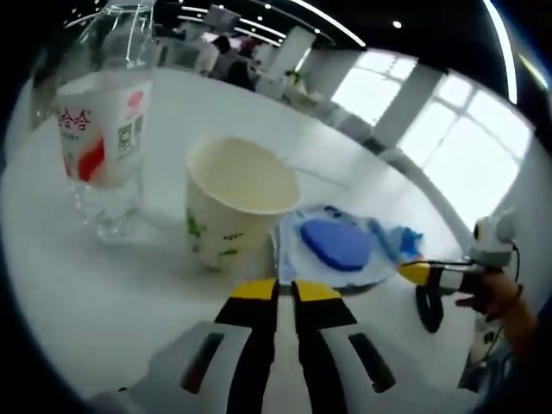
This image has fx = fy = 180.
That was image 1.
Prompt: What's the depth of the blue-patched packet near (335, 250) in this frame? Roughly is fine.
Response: 0.19 m

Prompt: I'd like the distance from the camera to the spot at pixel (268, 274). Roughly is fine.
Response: 0.15 m

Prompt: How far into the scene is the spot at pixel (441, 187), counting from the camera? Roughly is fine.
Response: 1.68 m

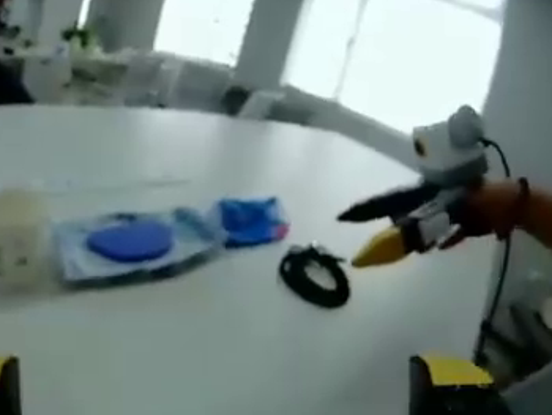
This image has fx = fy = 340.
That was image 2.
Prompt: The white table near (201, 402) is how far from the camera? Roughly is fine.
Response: 0.23 m

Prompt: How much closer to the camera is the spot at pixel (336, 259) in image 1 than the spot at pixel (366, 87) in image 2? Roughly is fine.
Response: 2.28 m

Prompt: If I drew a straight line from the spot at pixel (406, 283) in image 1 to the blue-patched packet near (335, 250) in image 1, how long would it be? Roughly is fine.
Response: 0.18 m

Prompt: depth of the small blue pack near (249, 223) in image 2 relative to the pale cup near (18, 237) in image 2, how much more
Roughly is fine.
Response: 0.29 m

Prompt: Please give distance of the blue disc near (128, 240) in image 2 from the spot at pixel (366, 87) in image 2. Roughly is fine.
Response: 2.48 m

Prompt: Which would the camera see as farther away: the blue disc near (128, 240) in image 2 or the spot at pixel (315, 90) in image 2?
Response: the spot at pixel (315, 90) in image 2

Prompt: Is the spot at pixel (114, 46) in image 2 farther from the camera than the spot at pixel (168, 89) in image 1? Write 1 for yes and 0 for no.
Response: 1

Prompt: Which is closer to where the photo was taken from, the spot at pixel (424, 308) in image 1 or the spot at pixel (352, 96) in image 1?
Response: the spot at pixel (424, 308) in image 1

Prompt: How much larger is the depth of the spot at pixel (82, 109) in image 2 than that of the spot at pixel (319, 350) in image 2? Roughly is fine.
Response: 0.54 m

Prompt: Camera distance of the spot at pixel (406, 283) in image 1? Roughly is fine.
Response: 0.24 m

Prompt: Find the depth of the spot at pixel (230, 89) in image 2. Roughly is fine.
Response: 2.57 m

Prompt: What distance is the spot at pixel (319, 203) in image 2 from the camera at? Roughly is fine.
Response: 0.76 m

